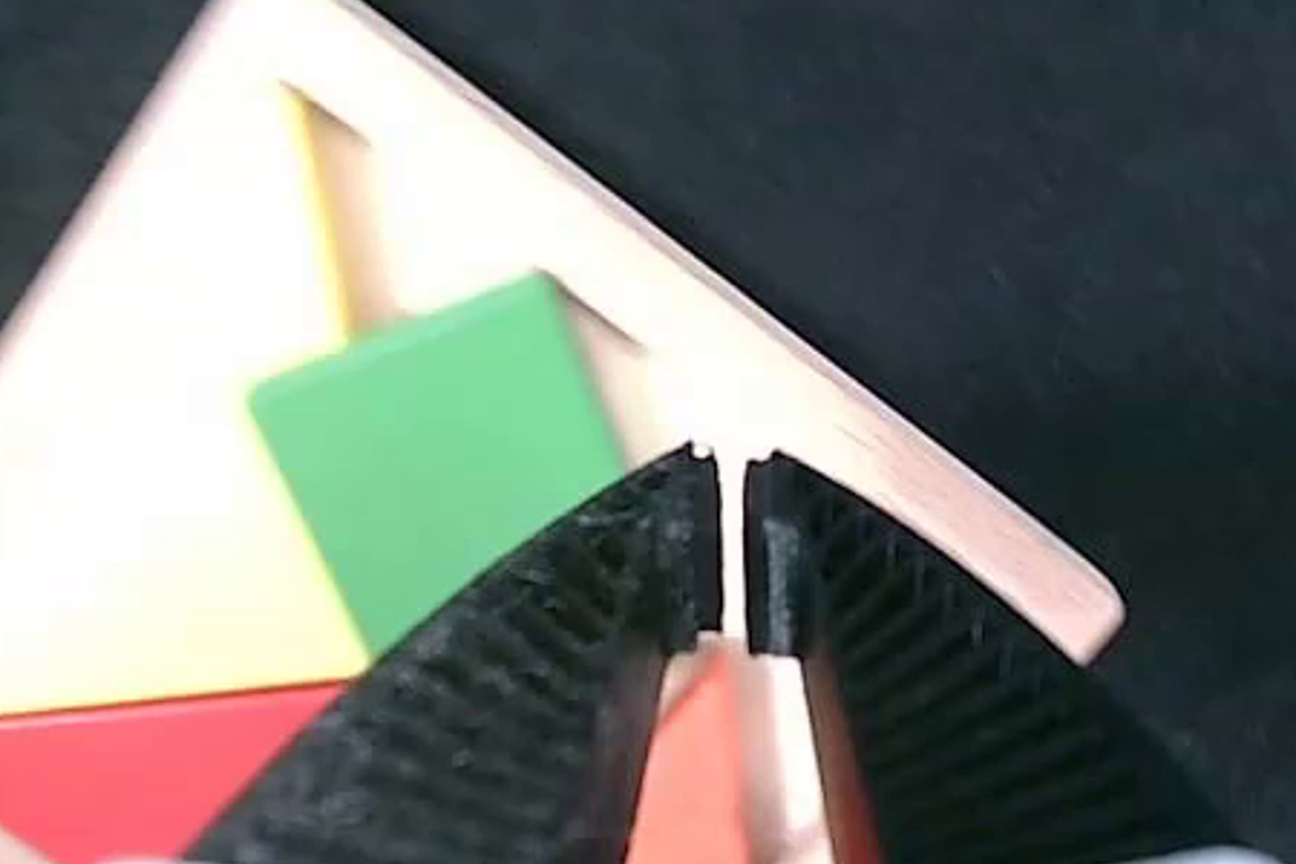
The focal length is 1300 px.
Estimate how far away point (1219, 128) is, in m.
0.152
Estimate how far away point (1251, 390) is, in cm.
15.8
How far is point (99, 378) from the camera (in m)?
0.154
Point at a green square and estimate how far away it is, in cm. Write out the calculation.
Position in the image: (444, 447)
Edge pixels: (306, 525), (594, 386)
Span in pixels = √((594 − 306)² + (525 − 386)²) = 320 px
Real span ≈ 3.8 cm
Depth = focal length × real span / span in pixels = 1300 × 3.8 / 320 = 15.4 cm
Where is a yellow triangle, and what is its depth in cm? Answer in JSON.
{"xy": [84, 537], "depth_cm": 15.9}
